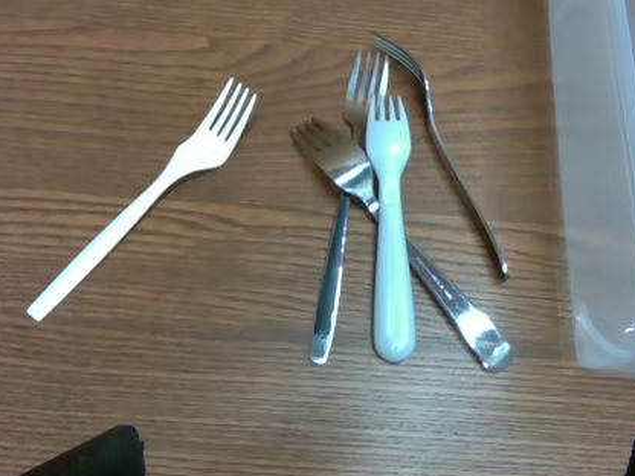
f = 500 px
Q1. Is the gap between the gripper fingertips and the white plastic fork near (388,127) at most 9 cm, measured in a straight line? True or false?
A1. False.

Q2. To drag the white plastic fork near (388,127) across to the metal fork near (380,43), does it go up or down in the image?
A2. Up.

Q3. Assess: does a 20 cm forward motion of the gripper leave the fingertips short of the metal fork near (380,43)? True or false?
A3. True.

